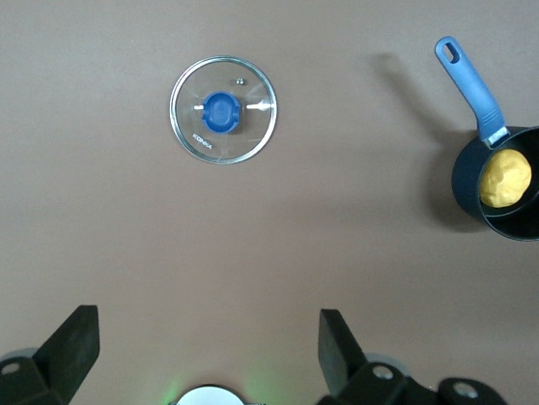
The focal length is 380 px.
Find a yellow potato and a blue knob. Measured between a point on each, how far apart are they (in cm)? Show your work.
Yellow potato: at (505, 180), depth ~ 55.2 cm
Blue knob: at (222, 106), depth ~ 54.7 cm
Gap in the image plane ~ 43.4 cm
Depth gap = 55.2 - 54.7 = 0.5 cm
Distance = sqrt(gap in the image plane**2 + depth gap**2) = sqrt(43.4**2 + 0.5**2) = 43.4 cm
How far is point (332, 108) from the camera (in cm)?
60.2
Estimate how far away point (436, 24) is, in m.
0.57
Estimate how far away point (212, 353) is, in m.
0.70
